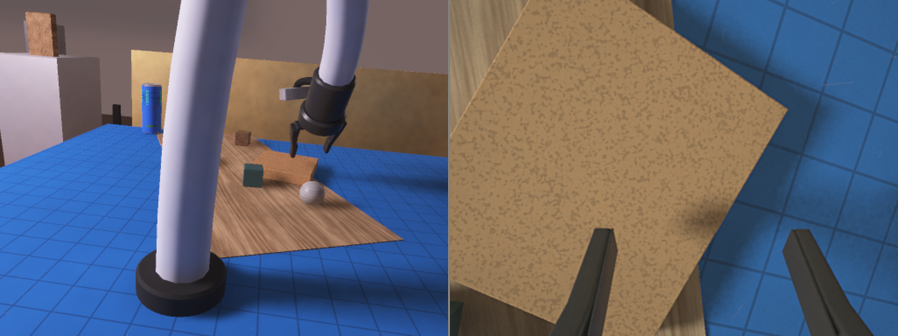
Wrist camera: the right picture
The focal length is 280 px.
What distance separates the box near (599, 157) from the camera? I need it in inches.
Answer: 4.8 in.
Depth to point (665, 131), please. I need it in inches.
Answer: 4.9 in.
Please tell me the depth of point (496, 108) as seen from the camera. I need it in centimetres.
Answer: 11.4 cm.
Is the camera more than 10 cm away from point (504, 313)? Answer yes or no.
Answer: Yes.
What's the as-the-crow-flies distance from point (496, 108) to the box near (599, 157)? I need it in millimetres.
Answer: 45 mm.
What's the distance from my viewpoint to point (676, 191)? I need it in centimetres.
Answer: 12.9 cm.
